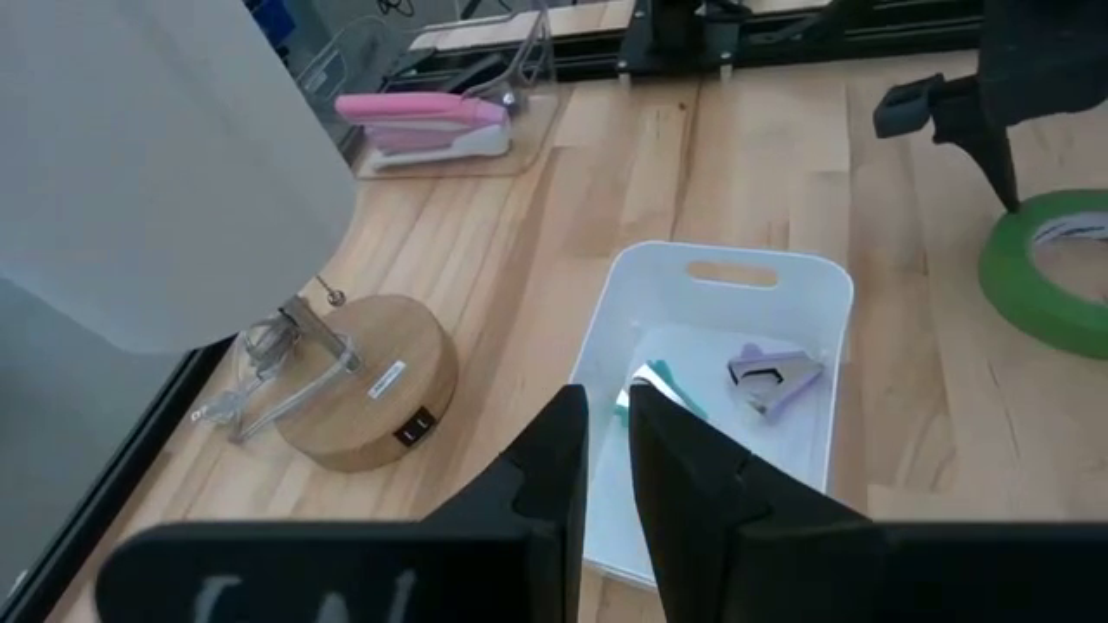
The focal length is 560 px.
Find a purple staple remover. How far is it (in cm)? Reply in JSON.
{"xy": [790, 366], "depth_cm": 35.9}
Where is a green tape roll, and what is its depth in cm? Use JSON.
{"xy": [1051, 314], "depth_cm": 33.3}
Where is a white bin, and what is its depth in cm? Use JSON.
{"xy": [670, 317], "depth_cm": 40.3}
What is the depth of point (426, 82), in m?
0.710
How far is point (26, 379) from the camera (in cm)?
134.1
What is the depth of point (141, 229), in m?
0.223
